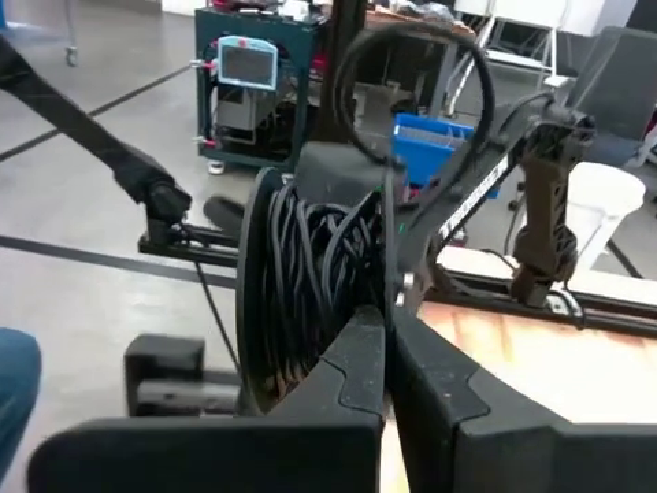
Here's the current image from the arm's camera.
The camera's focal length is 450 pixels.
**Report the point-to-point distance between the spot at <215, 118> and the spot at <615, 117>.
[1] 4.0 feet
[2] 2.0 feet
[3] 1.0 feet
[4] 8.0 feet**
4

**How far back from the lens is the spot at <615, 117>?
[1] 6.1 feet
[2] 8.7 feet**
2

**Give the depth of the spot at <80, 249> relative to the camera.
[1] 4.4 feet
[2] 6.4 feet
[3] 9.3 feet
[4] 13.4 feet**
2

**please estimate depth for the spot at <471, 399>
Give it in feet.**
0.2 feet.

**Depth to the spot at <523, 76>, please.
[1] 35.6 feet
[2] 22.9 feet
[3] 14.8 feet
[4] 55.3 feet**
3

